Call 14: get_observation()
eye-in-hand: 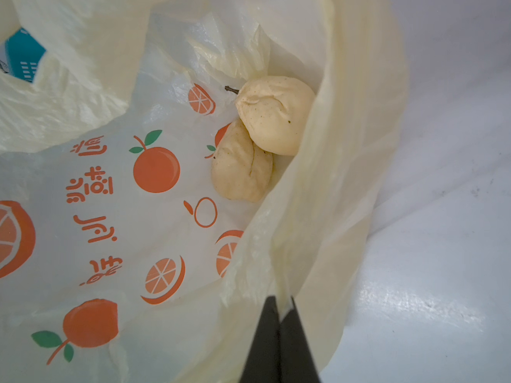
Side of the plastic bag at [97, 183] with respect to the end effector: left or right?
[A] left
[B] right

[A]

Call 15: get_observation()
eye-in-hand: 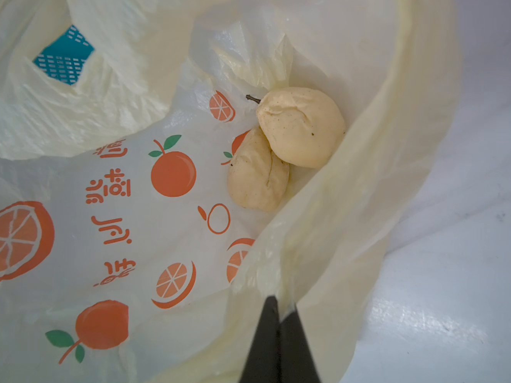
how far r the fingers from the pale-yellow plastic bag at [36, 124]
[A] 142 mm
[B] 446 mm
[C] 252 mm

[A]

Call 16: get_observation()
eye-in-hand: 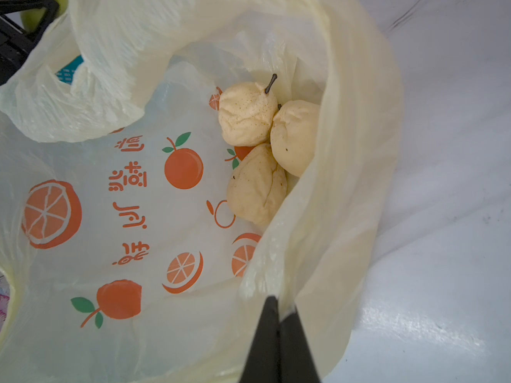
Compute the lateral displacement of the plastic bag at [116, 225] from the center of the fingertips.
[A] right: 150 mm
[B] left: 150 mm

[B]

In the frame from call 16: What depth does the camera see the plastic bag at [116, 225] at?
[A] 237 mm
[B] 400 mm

[A]

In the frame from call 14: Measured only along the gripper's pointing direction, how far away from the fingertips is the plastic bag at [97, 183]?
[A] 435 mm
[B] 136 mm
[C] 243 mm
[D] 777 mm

[B]

